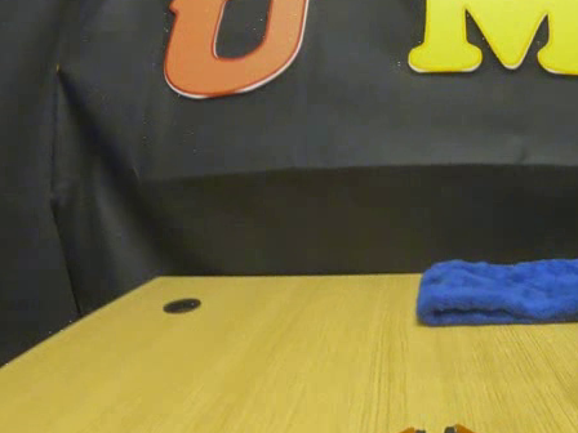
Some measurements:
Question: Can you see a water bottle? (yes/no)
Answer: No.

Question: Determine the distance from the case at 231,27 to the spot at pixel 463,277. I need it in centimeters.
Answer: I can't find the case in this picture.

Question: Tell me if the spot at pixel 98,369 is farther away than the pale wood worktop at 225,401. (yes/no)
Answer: Yes.

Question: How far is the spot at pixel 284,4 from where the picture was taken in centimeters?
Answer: Approx. 63.8cm.

